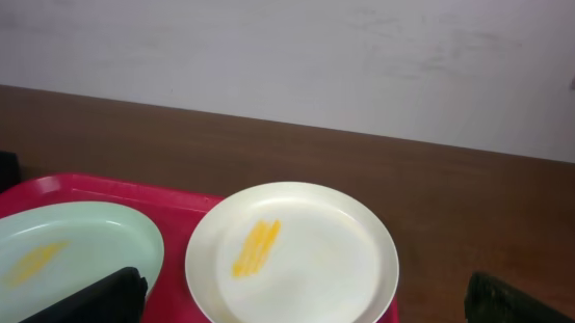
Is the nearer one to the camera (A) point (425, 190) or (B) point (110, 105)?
(A) point (425, 190)

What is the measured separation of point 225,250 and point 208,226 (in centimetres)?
2.8

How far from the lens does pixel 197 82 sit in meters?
0.638

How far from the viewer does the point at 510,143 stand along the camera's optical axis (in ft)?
1.901

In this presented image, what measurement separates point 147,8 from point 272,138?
31.3 cm

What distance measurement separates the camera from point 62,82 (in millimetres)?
693

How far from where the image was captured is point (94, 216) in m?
0.352

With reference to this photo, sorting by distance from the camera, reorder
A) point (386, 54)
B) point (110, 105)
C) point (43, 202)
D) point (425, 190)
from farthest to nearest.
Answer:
1. point (110, 105)
2. point (386, 54)
3. point (425, 190)
4. point (43, 202)

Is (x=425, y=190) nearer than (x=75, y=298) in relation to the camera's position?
No

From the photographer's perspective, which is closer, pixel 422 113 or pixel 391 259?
pixel 391 259

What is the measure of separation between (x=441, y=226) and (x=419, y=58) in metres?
0.290

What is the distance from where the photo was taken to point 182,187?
42.8 centimetres

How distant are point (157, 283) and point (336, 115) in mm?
425

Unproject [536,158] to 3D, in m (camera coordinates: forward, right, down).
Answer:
(0.578, 0.445, -0.006)

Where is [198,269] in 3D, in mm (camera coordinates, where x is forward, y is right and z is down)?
(288, -75, 91)

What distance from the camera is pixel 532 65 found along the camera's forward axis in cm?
51.3

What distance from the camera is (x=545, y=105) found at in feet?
1.761

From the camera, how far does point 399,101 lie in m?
0.581

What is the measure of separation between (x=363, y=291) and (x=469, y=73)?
1.398ft

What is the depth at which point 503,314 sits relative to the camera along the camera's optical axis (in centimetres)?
7.4

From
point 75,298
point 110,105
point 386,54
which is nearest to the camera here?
point 75,298

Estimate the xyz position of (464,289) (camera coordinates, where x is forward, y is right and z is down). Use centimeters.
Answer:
(31.1, 16.8, 12.2)

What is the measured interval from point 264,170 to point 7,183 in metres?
0.288
